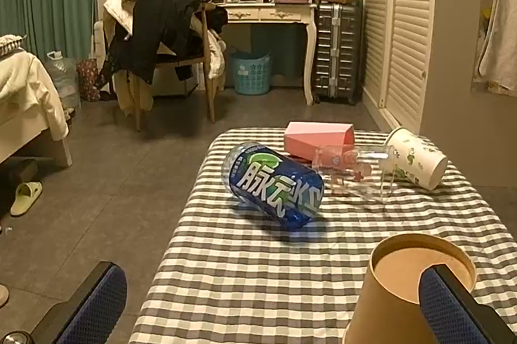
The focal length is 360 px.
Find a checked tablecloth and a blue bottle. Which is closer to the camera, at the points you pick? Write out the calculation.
Checked tablecloth: at (262, 319), depth ≈ 27.6 cm
Blue bottle: at (274, 185), depth ≈ 37.2 cm
Depths: 27.6 < 37.2
Closer to the camera: checked tablecloth
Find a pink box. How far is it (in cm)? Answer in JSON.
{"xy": [318, 139], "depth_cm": 51.2}
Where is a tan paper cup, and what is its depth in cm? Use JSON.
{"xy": [393, 325], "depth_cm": 19.2}
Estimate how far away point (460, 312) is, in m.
0.08
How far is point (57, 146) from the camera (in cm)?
154.8
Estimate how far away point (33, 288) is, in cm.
88.8
